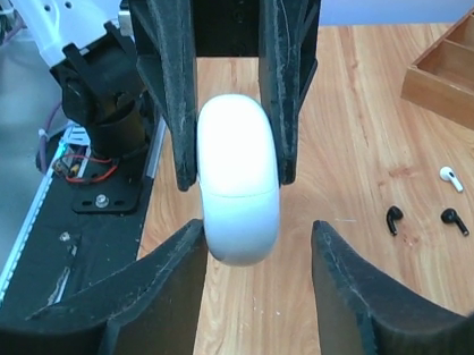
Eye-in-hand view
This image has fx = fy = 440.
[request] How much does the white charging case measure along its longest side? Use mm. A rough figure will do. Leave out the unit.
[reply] 46
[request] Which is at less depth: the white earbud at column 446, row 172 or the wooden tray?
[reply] white earbud
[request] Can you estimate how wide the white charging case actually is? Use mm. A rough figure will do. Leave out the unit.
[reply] 20
